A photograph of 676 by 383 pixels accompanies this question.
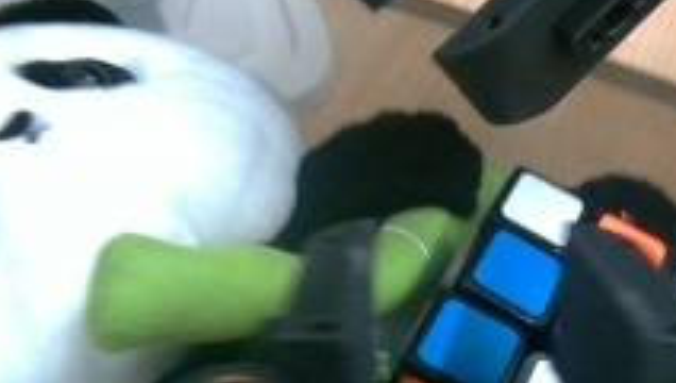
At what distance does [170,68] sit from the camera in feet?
0.60

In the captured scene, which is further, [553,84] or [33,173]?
[33,173]

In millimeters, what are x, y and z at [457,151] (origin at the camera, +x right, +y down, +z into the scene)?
(32, -10, 182)

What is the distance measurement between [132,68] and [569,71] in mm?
111

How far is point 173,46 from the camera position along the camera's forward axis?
0.646 ft

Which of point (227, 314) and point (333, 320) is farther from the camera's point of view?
point (227, 314)

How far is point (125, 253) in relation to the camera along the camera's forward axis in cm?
11.3

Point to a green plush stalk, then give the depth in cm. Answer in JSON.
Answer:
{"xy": [192, 288], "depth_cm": 11.5}

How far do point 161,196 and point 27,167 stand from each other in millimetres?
27

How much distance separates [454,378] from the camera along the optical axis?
3.89 inches

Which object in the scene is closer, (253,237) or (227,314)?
(227,314)

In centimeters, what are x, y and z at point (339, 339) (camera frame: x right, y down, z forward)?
(0.0, 1.6, 7.2)

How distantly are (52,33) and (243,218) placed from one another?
0.08 metres

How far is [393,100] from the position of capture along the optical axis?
0.20m

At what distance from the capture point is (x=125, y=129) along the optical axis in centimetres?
15.6

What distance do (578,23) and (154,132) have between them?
92 mm

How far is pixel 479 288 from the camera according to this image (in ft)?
0.35

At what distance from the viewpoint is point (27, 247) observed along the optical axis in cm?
14.0
